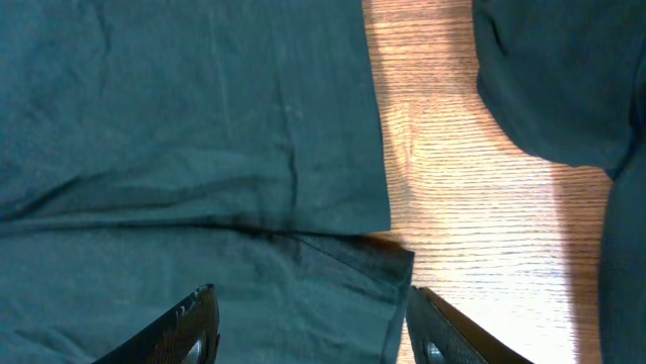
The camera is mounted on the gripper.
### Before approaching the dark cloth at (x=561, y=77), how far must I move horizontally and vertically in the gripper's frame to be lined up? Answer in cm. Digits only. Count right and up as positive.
(11.4, 5.2)

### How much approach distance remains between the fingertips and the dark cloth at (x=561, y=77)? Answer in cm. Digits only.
9.0

